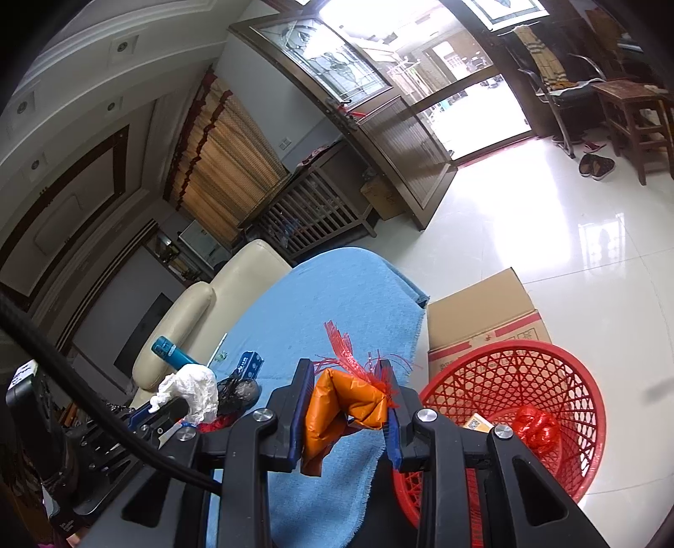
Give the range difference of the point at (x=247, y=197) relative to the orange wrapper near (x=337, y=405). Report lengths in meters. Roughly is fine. 3.2 m
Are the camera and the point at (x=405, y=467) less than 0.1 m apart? yes
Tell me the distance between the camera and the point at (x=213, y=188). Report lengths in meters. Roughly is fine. 3.4 m
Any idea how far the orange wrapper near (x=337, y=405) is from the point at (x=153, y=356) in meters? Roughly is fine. 1.0 m
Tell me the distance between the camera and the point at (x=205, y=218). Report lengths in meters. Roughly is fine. 4.0 m
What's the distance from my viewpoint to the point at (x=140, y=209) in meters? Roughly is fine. 3.5 m
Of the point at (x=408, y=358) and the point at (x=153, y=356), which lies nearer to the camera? the point at (x=408, y=358)
